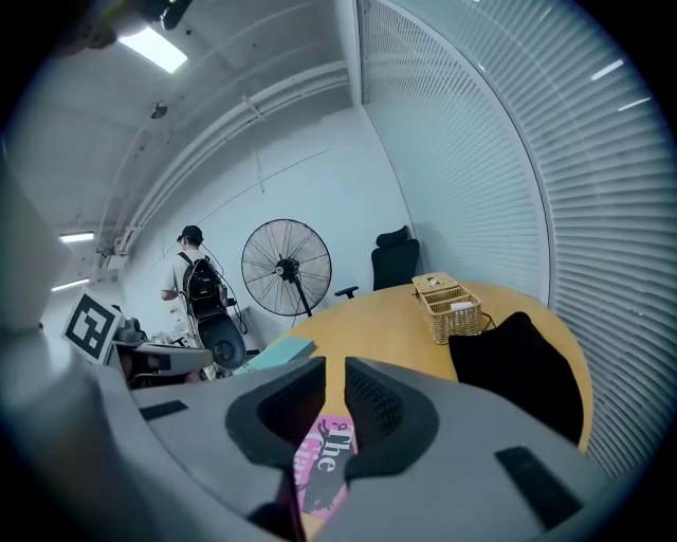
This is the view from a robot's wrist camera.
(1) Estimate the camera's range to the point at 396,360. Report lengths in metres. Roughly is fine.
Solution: 0.35
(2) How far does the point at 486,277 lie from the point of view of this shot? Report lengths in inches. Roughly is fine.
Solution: 21
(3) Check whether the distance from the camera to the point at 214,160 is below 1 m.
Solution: No
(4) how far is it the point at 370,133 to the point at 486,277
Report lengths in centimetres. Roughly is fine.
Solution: 162
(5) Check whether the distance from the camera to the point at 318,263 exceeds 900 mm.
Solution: Yes
